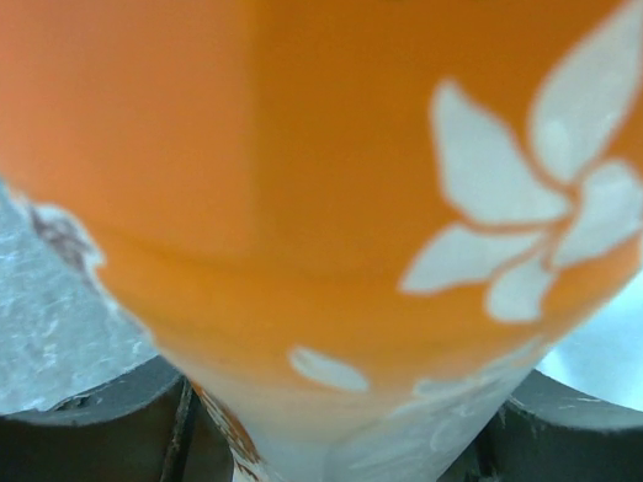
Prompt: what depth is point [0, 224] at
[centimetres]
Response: Roughly 57.4 cm

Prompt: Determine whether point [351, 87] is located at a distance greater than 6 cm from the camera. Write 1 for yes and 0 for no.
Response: 0

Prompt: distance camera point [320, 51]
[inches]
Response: Roughly 1.7 in

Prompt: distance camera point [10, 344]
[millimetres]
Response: Roughly 470 mm

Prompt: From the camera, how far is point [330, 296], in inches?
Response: Roughly 2.0 in

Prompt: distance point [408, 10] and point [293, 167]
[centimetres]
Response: Roughly 1.7 cm

